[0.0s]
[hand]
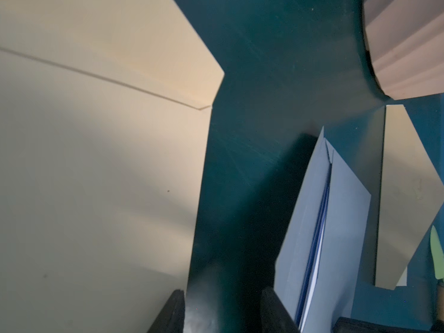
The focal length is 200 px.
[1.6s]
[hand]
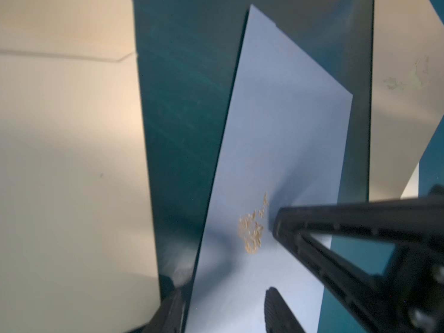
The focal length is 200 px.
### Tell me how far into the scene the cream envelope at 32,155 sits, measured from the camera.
69 mm

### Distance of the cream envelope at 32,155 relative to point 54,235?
27 mm

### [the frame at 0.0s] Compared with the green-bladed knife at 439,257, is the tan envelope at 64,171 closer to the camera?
yes

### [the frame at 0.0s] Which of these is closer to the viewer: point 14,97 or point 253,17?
point 14,97

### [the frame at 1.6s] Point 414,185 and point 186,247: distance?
265 mm

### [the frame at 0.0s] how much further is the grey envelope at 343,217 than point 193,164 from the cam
75 mm

